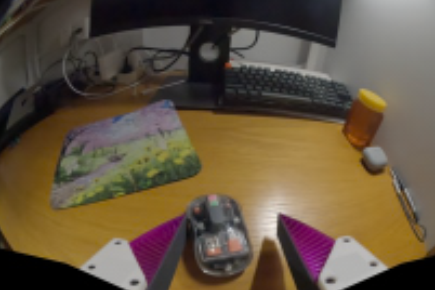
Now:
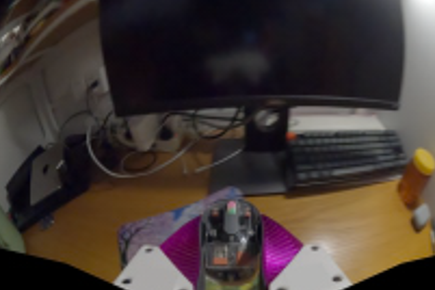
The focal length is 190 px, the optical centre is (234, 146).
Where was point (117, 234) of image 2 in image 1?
[65, 136]
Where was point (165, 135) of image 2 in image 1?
[126, 70]
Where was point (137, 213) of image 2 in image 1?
[86, 121]
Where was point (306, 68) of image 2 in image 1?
out of view
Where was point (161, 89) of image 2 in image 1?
[125, 13]
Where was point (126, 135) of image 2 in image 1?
[95, 73]
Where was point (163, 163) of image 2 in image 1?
[119, 89]
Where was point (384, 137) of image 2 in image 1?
[328, 84]
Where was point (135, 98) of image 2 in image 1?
[106, 21]
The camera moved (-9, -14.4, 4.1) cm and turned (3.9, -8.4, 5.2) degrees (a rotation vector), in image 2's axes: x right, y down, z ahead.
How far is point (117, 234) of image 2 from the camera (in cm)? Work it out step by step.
Same point in image 1: (65, 136)
Lens distortion: too large to triangulate
Depth ~ 29.1 cm
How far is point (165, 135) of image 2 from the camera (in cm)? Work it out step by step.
Same point in image 1: (126, 70)
Lens distortion: too large to triangulate
Depth ~ 50.5 cm
